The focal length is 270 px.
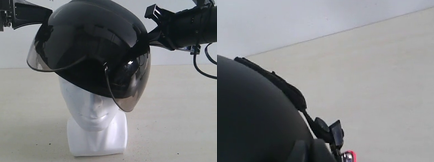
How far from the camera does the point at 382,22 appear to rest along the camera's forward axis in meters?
0.59

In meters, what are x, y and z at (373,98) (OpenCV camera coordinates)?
(0.087, 0.032, 0.501)

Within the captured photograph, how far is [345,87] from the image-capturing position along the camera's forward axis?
558mm

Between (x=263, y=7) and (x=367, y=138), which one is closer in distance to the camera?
(x=367, y=138)

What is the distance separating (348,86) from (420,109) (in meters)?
0.16

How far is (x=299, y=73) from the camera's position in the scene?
68.2 centimetres

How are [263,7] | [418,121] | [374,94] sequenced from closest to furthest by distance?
[418,121] < [374,94] < [263,7]

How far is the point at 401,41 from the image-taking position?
0.53 meters

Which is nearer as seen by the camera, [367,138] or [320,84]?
[367,138]

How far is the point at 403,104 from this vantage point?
0.46 m

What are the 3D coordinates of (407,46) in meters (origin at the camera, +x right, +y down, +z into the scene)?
(0.150, -0.064, 0.518)

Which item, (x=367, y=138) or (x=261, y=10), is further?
(x=261, y=10)

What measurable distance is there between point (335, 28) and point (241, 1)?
0.21m

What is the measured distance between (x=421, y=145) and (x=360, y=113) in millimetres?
126

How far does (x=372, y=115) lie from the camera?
48.2 cm

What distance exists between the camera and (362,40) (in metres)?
0.60

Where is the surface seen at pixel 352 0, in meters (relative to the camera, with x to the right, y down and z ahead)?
(0.051, -0.155, 0.539)

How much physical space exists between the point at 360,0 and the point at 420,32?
12.5 cm

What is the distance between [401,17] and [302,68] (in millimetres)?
260

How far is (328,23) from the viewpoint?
0.61 metres

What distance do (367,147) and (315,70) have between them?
0.834ft

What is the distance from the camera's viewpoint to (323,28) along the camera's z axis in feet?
2.07

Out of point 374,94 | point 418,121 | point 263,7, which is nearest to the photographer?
point 418,121
